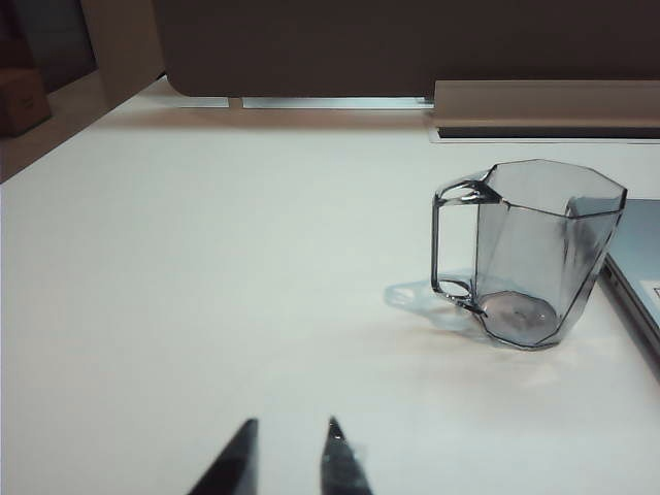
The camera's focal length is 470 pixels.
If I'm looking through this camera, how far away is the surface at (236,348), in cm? Approximately 31.1 cm.
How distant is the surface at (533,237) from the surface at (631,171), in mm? Approximately 374 mm.
